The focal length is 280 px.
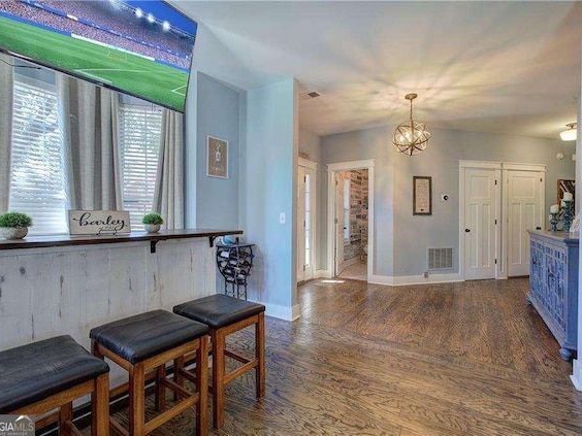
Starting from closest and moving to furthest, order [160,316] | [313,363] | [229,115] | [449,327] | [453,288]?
[160,316] < [313,363] < [449,327] < [229,115] < [453,288]

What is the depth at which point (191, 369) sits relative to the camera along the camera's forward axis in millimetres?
2121

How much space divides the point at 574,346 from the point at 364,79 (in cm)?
310

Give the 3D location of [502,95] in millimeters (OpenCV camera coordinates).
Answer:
(2649, -1539, 3362)

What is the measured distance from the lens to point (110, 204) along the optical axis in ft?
8.19

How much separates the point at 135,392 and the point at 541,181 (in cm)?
686

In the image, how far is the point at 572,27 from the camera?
2107 mm

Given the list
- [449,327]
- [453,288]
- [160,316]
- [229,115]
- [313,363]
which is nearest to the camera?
[160,316]

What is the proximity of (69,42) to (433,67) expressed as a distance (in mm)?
3024

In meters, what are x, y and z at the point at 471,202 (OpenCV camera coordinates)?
(3.26, -0.28, 4.86)

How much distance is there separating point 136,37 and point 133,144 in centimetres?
97

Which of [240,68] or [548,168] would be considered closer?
[240,68]

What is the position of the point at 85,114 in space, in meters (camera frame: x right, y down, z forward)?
(-1.68, -0.85, 2.33)

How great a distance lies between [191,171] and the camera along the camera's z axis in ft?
9.89

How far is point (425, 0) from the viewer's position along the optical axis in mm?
1890

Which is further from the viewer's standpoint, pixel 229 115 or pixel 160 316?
pixel 229 115

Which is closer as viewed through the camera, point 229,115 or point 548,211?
point 229,115

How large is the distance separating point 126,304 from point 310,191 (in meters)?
3.79

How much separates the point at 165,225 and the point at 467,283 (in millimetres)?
4786

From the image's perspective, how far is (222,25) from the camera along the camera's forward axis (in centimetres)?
228

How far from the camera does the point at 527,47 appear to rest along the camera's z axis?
238cm

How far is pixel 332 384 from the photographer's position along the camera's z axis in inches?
74.8

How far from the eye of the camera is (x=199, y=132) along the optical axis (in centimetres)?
303
